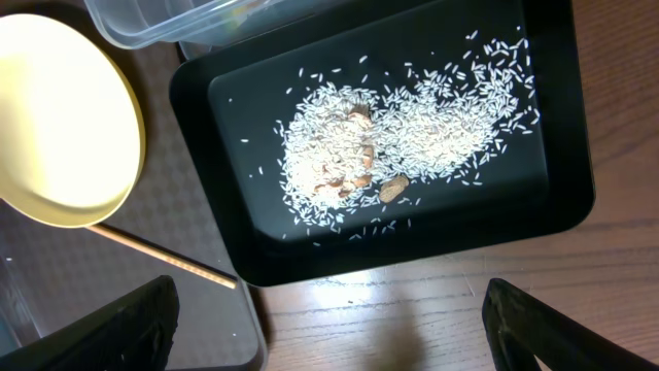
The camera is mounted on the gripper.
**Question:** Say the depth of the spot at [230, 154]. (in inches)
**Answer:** The camera is 11.5in from the spot at [230, 154].

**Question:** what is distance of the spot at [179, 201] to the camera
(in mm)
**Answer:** About 313mm from the camera.

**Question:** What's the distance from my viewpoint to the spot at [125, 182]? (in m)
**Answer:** The camera is 0.312m from the spot at [125, 182].

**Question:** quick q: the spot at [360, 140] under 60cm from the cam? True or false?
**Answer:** true

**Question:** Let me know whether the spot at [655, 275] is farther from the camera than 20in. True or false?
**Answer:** false

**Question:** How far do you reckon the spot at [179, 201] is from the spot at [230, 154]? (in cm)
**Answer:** roughly 7.1cm

